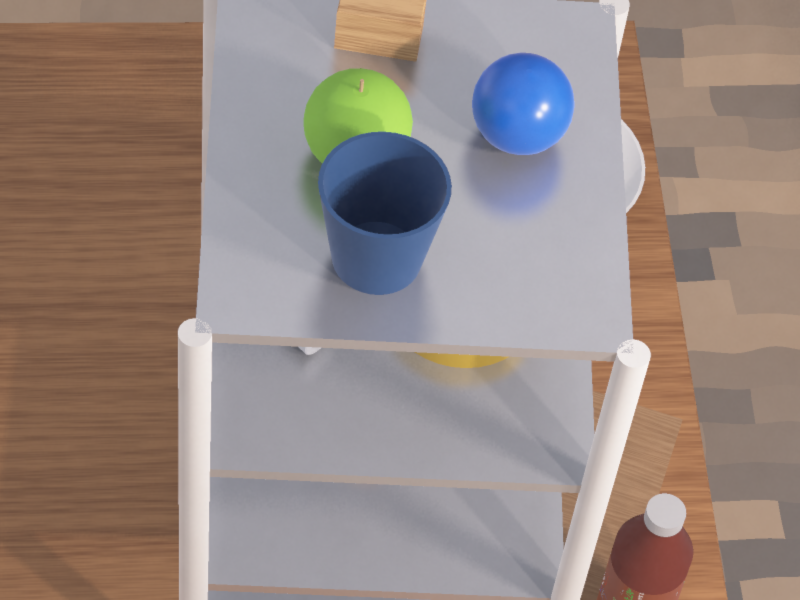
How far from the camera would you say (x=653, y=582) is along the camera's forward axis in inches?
72.57

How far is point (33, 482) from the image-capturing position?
6.582ft

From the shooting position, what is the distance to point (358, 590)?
1.774 meters

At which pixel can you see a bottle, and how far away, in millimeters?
(650, 554), 1831 millimeters

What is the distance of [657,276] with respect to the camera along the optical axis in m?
2.172

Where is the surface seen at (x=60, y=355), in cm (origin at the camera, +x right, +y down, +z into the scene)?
(-29.2, 4.8, 207.8)

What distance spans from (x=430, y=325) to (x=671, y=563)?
1.375ft

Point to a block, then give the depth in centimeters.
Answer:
[380, 27], 160.7 centimeters

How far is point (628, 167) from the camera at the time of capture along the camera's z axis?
2.211 metres

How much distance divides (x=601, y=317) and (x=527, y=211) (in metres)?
0.092

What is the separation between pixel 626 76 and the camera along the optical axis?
230.3 cm

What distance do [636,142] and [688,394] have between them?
9.95 inches

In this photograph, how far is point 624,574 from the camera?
1854 millimetres

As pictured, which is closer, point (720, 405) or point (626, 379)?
point (626, 379)

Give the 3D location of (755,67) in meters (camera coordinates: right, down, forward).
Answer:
(0.461, -0.301, 3.131)

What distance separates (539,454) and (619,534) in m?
0.228

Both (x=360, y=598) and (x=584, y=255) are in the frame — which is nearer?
(x=584, y=255)

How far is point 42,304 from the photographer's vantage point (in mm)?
2107

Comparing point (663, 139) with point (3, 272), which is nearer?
point (3, 272)
